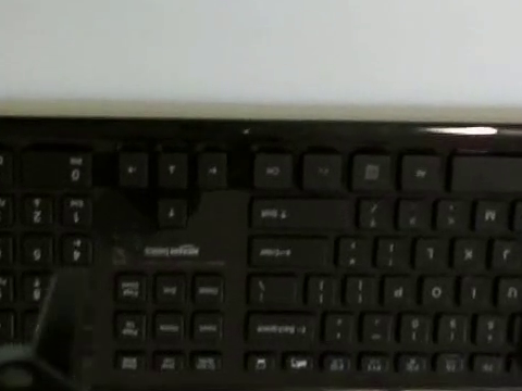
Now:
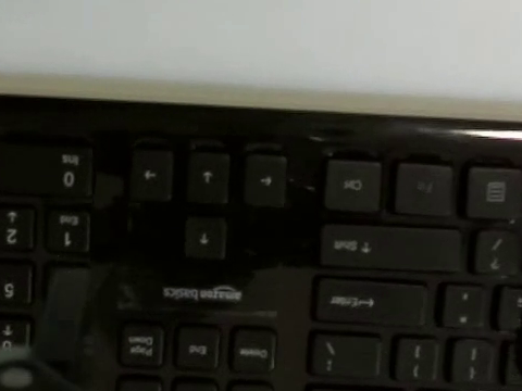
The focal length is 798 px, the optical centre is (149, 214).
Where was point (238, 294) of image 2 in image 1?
[196, 250]
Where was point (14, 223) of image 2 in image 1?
[38, 207]
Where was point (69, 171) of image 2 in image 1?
[75, 169]
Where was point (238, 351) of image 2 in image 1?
[198, 290]
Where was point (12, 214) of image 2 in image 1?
[37, 201]
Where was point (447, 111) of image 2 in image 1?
[340, 115]
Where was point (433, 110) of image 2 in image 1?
[330, 115]
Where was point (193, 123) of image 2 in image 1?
[160, 132]
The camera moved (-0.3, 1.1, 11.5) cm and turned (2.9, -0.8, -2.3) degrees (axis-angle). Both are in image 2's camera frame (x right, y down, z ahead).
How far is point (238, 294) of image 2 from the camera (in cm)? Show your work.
Same point in image 1: (196, 250)
Lens distortion: small
With the camera's turn undone = (196, 250) rotated by (-2.9, 0.8, 2.3) degrees = (205, 293)
Disparity in x = 205 - 238 = -33 px
Pixels from centre = 205 - 149 = 56 px
Depth = (focal length · move right - pixels from centre · move ahead) / disparity = (798 · (-0.3) - 56 · 11.5) / (-33) = (-239.4 - 644) / (-33) = -883.4 / (-33) = 26.8 cm
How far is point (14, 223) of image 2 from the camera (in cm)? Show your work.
Same point in image 1: (38, 207)
Lens distortion: small
With the camera's turn undone = (38, 207) rotated by (-2.9, 0.8, 2.3) degrees = (49, 243)
Disparity in x = 49 - 14 = 35 px
Pixels from centre = 49 - 149 = -100 px
Depth = (focal length · move right - pixels from centre · move ahead) / disparity = (798 · (-0.3) - (-100) · 11.5) / 35 = (-239.4 - (-1150)) / 35 = 910.6 / 35 = 26.0 cm
